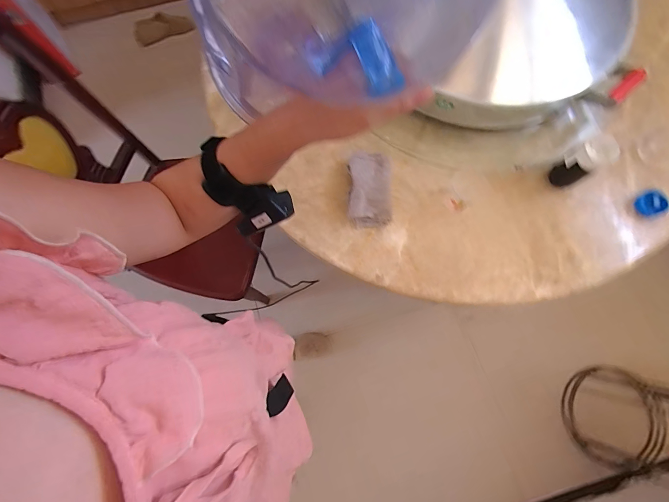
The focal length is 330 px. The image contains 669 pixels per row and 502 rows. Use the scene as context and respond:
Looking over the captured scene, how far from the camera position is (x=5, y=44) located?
70.1 cm

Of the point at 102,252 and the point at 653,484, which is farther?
the point at 653,484

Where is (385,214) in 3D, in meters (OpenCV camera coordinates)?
(0.105, -0.075, 0.687)

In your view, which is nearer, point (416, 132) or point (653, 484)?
point (416, 132)

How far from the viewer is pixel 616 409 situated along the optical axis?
1.19 metres

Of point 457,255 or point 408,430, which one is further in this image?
point 408,430

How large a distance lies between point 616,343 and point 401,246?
1128 mm

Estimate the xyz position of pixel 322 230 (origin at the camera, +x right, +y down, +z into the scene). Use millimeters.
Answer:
(-26, -43, 701)

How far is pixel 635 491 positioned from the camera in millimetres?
1109

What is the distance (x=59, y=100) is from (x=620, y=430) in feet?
6.47

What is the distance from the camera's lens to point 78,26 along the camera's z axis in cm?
197.7

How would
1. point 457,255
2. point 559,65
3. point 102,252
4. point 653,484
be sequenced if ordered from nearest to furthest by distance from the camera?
1. point 102,252
2. point 457,255
3. point 559,65
4. point 653,484

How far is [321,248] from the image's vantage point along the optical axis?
2.272 ft

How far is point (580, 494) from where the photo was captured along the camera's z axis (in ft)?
3.93

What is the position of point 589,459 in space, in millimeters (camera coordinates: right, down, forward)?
(931, 759, 1212)

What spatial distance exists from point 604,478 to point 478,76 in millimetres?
1439

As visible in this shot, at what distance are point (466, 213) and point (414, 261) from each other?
0.15 m

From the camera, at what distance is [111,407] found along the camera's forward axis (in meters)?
0.18

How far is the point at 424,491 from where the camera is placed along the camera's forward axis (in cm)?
130.0

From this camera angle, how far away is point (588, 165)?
2.078 feet

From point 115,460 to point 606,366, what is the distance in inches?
62.86

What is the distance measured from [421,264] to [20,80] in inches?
39.69

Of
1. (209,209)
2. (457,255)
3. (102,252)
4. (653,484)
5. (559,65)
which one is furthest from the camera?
(653,484)
